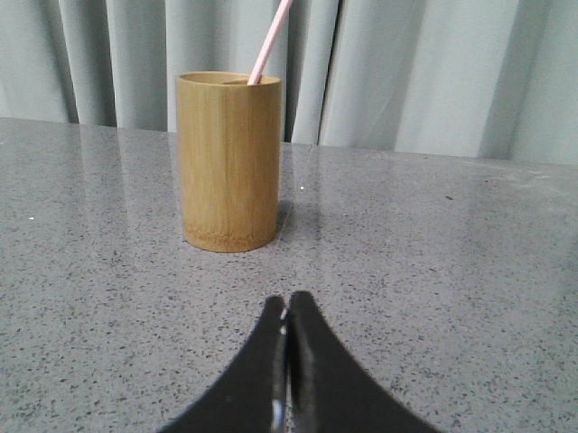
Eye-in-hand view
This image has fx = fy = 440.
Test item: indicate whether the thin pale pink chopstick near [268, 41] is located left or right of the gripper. left
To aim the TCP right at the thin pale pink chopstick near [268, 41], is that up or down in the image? up
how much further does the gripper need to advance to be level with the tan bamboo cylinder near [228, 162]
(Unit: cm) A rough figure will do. 21 cm
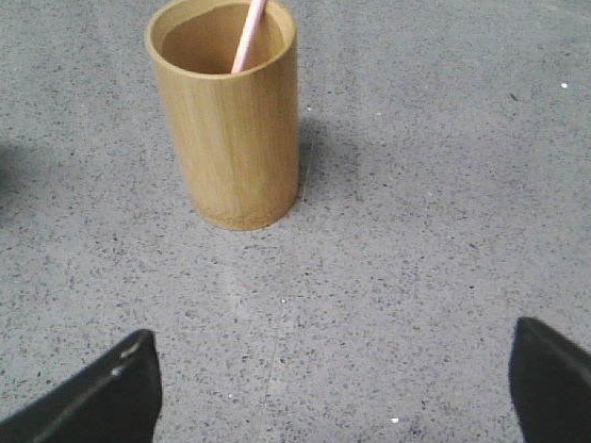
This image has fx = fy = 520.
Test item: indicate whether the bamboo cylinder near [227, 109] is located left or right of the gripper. left
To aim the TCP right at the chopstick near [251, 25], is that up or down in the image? up
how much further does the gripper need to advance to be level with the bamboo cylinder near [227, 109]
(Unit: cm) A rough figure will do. 18 cm
